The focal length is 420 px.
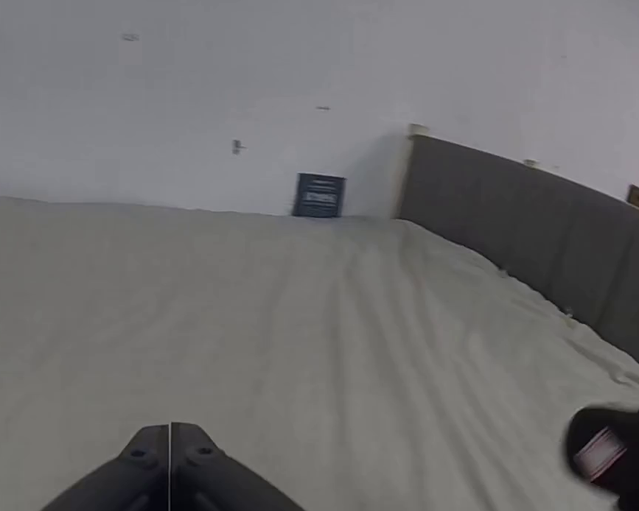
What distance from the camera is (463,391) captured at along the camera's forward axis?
573 millimetres

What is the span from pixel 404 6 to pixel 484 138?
0.640m

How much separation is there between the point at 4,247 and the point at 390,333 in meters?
0.697

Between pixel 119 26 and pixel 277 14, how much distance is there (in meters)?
0.464

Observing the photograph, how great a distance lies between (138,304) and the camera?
561 millimetres

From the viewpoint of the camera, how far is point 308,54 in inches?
47.62

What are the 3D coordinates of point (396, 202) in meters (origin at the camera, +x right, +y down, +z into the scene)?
(0.273, -0.177, 1.463)

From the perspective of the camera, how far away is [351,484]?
37.9cm

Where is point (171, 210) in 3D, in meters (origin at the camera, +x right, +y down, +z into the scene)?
(-0.390, -0.121, 1.064)

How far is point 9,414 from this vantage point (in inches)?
11.96

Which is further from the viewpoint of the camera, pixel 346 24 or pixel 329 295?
pixel 346 24

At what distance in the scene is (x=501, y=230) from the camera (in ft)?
3.493

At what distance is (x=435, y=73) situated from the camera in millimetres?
1459

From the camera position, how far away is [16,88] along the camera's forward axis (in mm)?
836

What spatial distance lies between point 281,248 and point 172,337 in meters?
0.442

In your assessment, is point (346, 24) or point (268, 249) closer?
point (268, 249)

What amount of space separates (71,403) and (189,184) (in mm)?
913

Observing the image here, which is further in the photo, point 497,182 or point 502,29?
point 502,29

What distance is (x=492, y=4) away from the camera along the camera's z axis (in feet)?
4.871

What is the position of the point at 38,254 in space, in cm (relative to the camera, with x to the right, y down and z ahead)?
(-48.9, -0.2, 62.2)

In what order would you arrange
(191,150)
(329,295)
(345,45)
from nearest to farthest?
(329,295) → (191,150) → (345,45)

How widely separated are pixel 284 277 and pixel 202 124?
60.2 centimetres

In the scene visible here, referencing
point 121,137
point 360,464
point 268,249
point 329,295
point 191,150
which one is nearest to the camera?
point 360,464
